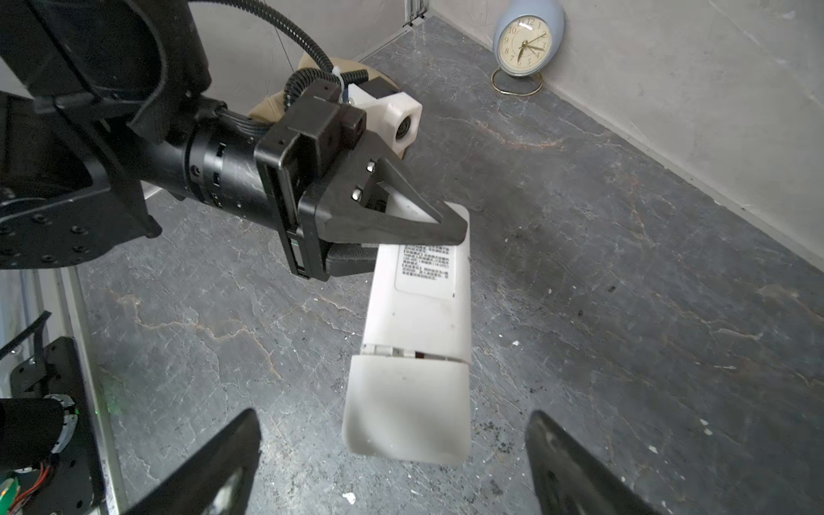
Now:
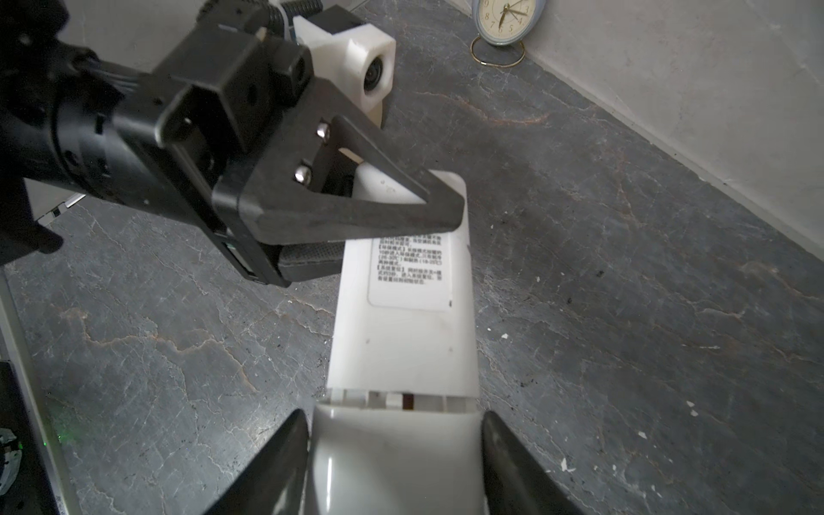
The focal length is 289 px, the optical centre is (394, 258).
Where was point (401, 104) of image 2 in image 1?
[424, 127]
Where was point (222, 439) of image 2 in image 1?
hidden
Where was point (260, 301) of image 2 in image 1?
[289, 298]
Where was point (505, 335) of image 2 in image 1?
[516, 342]
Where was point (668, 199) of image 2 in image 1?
[682, 221]
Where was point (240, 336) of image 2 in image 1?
[269, 328]
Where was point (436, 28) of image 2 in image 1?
[460, 61]
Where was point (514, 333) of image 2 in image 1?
[525, 340]
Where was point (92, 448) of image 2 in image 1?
[135, 419]
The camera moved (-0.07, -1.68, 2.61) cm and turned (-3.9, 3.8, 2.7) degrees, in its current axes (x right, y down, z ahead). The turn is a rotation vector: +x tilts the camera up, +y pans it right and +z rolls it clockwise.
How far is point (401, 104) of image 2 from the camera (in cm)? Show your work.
Match in image 1: (424, 127)
Lens distortion: small, but non-square pixels can throw off triangulation
Depth by eye ~ 40.0 cm
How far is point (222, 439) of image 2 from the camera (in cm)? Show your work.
Match in image 1: hidden, so can't triangulate
Depth by eye ~ 28.3 cm
